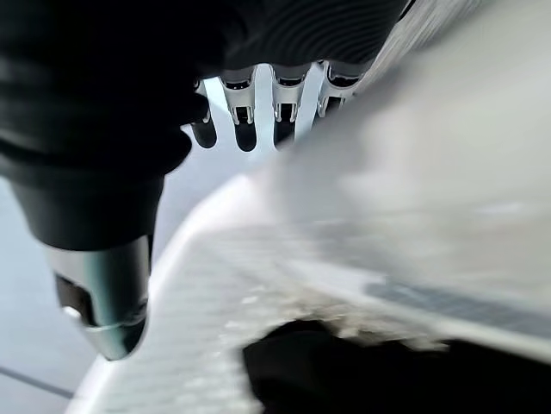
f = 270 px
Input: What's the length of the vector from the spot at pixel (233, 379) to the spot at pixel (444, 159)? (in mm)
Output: 178
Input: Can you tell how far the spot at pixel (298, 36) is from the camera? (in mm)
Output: 67
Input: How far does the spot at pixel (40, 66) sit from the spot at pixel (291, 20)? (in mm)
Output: 50
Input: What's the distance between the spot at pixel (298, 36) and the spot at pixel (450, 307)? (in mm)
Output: 128
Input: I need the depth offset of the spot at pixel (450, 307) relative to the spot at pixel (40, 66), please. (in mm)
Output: 87
